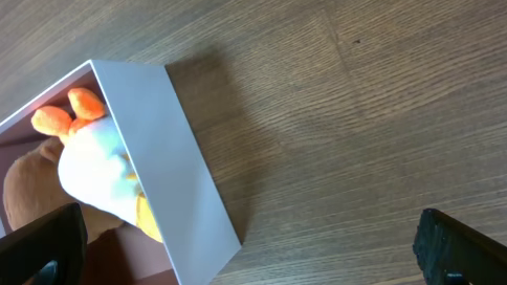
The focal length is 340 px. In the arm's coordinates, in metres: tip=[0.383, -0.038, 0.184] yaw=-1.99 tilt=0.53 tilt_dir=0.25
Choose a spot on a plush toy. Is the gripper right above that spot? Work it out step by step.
Plush toy: at (97, 176)
Going straight down, the gripper lands at: (339, 134)
Error right in the picture ≈ -0.191 m
Error up in the picture ≈ -0.039 m
Picture right, in the arm's axes = (cos(yaw), sin(yaw)) = (cos(-1.99), sin(-1.99)) = (-0.407, -0.913)
Picture up, in the arm's axes = (-sin(yaw), cos(yaw)) = (0.913, -0.407)
Move = error right × picture right + error up × picture up = -0.191 × (-0.407, -0.913) + (-0.039) × (0.913, -0.407) = (0.042, 0.190) m
Target = tip + move = (0.383, -0.038) + (0.042, 0.190) = (0.425, 0.152) m
Distance to move = √(0.042² + 0.190²) = 0.195 m
Lined up (within 0.02 m)? 0.195 ≥ 0.02, so no
